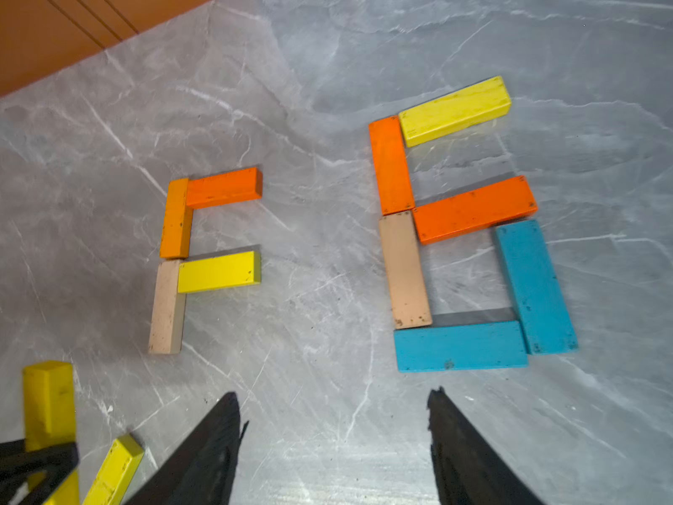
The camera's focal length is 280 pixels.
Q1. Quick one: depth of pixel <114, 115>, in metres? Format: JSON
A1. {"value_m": 0.422}

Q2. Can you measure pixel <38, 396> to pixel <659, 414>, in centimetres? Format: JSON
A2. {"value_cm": 40.3}

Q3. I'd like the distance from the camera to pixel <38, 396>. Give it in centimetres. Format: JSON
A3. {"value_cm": 18.5}

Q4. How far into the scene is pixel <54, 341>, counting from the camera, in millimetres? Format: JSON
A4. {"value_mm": 356}

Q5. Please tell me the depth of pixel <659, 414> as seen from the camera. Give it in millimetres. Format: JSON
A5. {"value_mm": 186}

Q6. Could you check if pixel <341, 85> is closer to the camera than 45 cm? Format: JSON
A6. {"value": true}

